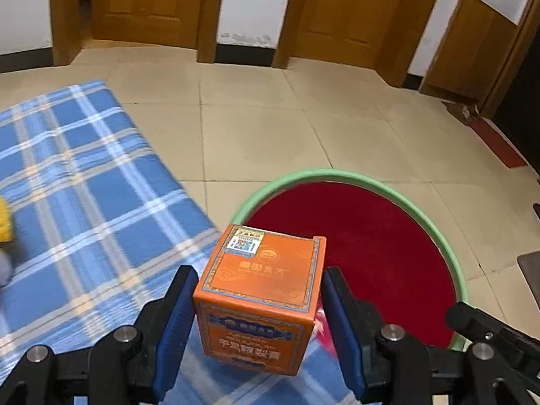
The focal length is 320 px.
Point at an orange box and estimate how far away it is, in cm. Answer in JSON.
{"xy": [260, 282], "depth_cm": 10.9}
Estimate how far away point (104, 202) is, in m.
0.232
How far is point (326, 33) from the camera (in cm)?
191.7
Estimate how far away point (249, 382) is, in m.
0.160
